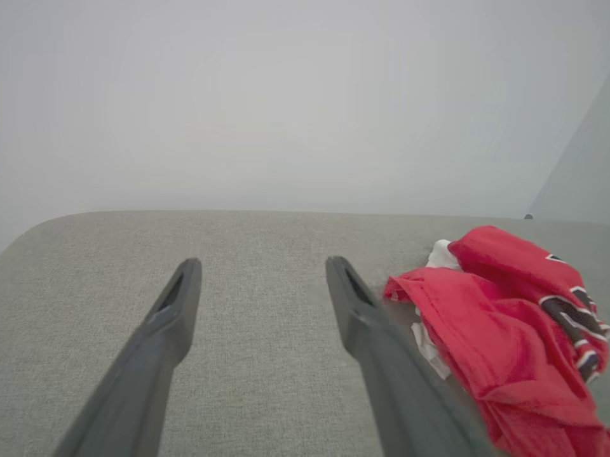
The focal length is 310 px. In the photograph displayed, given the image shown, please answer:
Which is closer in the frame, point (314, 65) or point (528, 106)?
point (314, 65)

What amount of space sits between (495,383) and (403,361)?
20.7 centimetres

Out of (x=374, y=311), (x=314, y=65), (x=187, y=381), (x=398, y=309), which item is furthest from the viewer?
(x=314, y=65)

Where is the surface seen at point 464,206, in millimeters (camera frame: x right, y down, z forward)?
(380, -52, 800)

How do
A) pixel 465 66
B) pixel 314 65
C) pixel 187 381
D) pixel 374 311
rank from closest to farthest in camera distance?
pixel 374 311 → pixel 187 381 → pixel 314 65 → pixel 465 66

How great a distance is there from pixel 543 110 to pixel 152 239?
806mm

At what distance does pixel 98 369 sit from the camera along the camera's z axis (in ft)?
0.768

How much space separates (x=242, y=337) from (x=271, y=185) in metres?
0.422

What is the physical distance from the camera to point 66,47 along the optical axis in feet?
1.491

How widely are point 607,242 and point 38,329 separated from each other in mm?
833

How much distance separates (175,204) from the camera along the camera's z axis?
2.064ft

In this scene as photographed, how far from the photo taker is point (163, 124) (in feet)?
1.792

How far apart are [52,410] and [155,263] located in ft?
0.582

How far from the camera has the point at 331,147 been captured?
64.1 centimetres

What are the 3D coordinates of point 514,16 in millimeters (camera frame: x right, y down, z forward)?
(367, -373, 590)

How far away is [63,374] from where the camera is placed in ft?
0.744

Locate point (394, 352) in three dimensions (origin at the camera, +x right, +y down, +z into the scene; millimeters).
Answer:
(20, 28, 71)

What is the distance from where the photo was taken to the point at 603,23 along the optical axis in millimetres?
632

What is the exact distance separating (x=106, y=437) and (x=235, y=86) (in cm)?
57.6

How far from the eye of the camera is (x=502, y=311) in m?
0.290

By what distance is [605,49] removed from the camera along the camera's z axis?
2.170ft

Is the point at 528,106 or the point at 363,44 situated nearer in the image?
the point at 363,44

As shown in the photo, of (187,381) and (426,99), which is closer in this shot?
(187,381)
